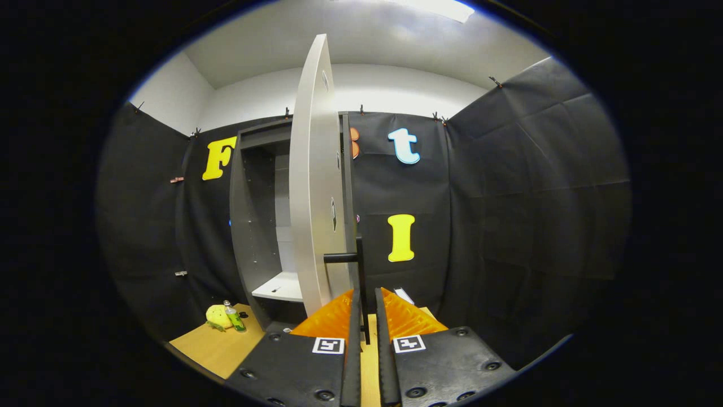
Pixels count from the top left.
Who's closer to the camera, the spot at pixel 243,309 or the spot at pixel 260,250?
spot at pixel 260,250
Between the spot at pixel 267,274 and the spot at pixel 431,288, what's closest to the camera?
spot at pixel 267,274
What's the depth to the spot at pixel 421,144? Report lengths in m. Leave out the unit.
0.997
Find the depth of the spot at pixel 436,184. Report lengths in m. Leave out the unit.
0.992
